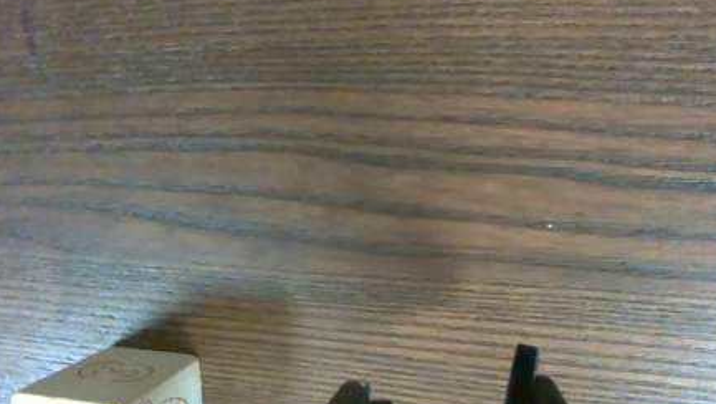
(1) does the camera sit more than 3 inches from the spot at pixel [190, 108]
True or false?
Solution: true
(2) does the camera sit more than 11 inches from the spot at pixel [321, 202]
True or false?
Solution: false
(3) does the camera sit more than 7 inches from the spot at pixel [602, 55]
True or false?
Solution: false
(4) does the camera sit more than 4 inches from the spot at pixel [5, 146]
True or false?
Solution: true
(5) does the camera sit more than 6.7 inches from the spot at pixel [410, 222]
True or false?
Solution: false
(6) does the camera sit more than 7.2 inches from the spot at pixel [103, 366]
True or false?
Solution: false
